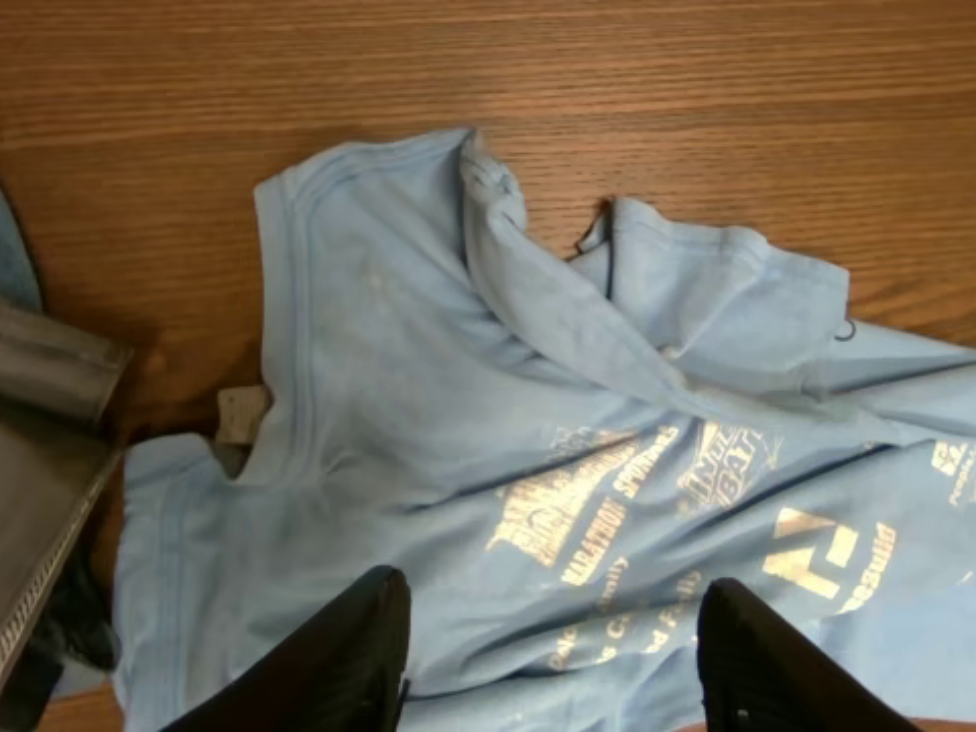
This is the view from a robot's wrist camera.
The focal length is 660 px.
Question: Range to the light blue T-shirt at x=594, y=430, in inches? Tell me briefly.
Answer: That's 13.0 inches.

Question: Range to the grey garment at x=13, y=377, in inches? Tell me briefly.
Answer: That's 8.8 inches.

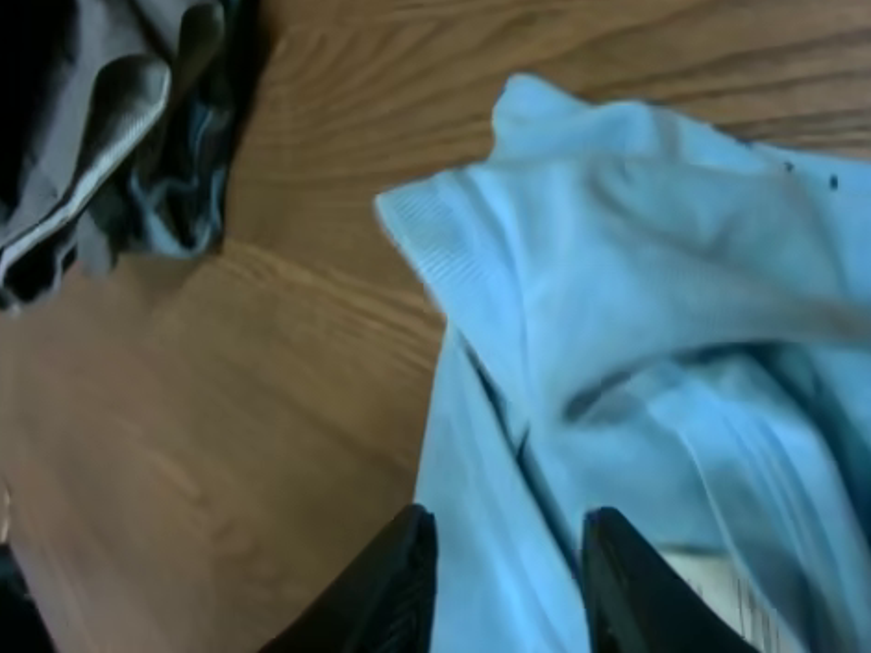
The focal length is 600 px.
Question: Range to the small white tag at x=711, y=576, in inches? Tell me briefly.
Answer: That's 5.3 inches.

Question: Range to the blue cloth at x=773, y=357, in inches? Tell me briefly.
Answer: That's 5.7 inches.

